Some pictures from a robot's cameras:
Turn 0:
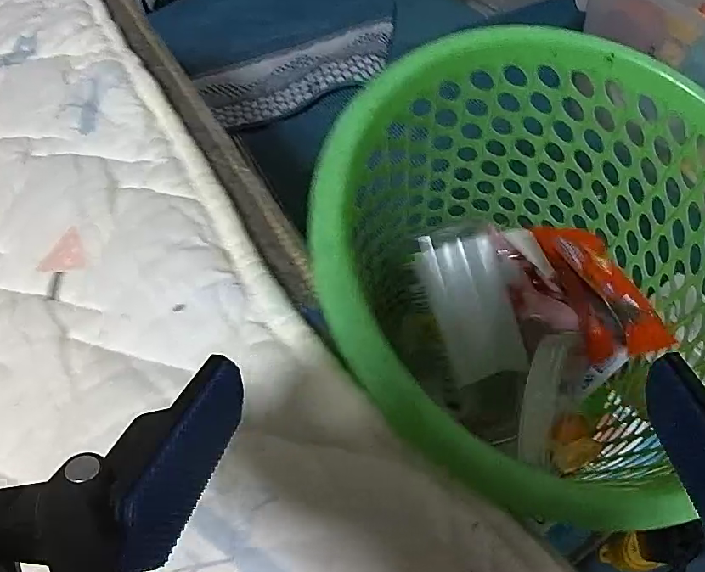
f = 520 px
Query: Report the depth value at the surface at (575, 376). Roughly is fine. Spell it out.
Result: thirty-two centimetres
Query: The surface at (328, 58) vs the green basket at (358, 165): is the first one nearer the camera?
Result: no
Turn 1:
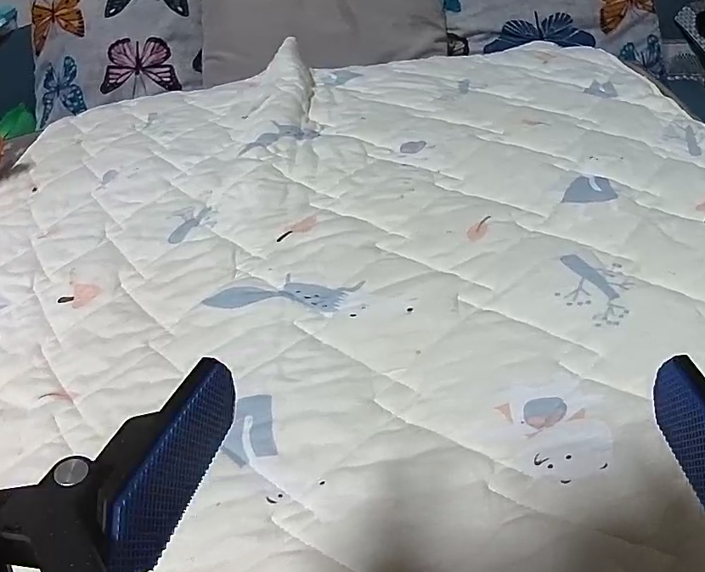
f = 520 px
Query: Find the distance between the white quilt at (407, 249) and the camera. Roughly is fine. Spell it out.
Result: thirty-four centimetres
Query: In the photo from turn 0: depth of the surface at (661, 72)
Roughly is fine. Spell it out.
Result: twenty-six centimetres
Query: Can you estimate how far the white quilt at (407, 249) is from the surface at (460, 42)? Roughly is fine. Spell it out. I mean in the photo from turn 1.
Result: ninety-three centimetres
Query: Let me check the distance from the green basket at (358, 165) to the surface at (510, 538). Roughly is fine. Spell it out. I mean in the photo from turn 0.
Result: sixteen centimetres
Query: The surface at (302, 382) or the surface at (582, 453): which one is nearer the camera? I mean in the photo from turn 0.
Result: the surface at (302, 382)
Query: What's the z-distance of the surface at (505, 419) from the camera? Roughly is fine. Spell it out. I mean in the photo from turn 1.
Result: twenty-four centimetres
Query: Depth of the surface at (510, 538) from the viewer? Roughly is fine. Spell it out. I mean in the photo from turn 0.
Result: fifteen centimetres
